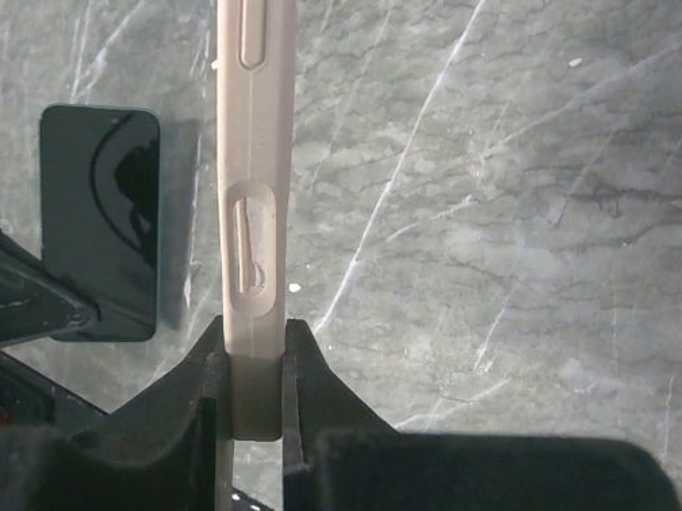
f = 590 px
So how far away from us is the case @ (257, 135) in this picture? In centimeters, please. Roughly is fine. Just the number.
=> 9
please estimate depth for pixel (628, 390)
In centimeters, please. Roughly is fine. Just the number.
=> 23
From the camera's point of view, is pixel (355, 368) more than 70 centimeters away?
=> No.
Based on this photo, what's the distance between pixel (141, 245) and the case @ (257, 135)? In centimeters, please. Roughly is fine. Just the number.
=> 30
